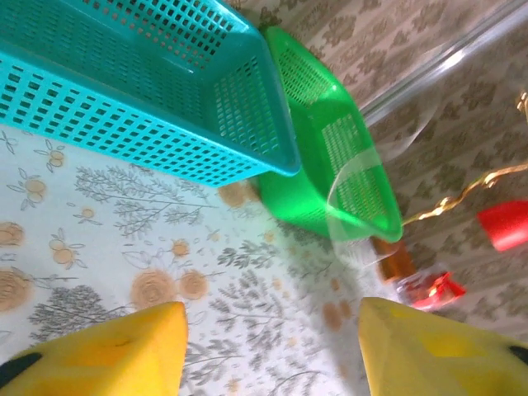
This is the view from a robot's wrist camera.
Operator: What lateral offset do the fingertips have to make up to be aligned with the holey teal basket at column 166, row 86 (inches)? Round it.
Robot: 5 to the left
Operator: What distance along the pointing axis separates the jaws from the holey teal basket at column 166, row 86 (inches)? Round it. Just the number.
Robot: 15
